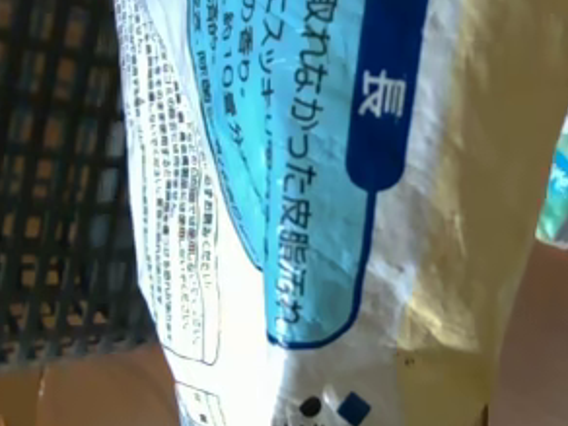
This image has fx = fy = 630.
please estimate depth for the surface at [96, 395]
77.6 centimetres
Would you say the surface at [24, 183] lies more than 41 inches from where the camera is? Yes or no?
no
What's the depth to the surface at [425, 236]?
6.7 centimetres
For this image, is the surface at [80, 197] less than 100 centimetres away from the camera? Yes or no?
yes
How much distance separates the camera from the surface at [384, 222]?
6.6 centimetres
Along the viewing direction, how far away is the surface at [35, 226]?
47.3 centimetres
